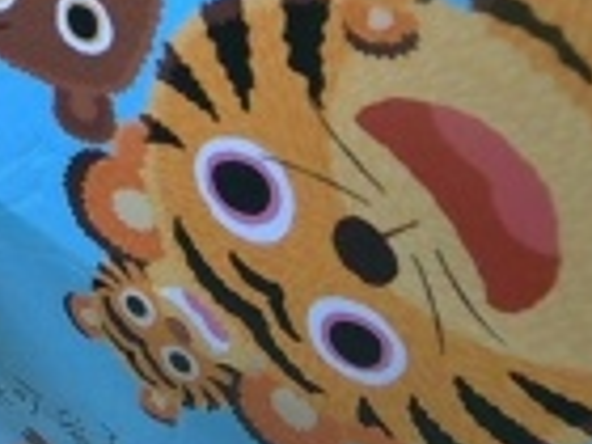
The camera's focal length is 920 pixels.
1. Between the tiger-and-bear cover at (437, 141) and the spot at pixel (52, 365), which is further from where the shot was taken?
I'd go with the spot at pixel (52, 365).
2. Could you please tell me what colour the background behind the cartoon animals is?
Bright blue.
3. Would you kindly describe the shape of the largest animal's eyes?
They are rounded ovals with dark centres.
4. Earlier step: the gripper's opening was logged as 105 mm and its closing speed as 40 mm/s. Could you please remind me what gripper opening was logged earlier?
The gripper's opening was logged as 105 mm.
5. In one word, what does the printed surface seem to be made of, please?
Paper
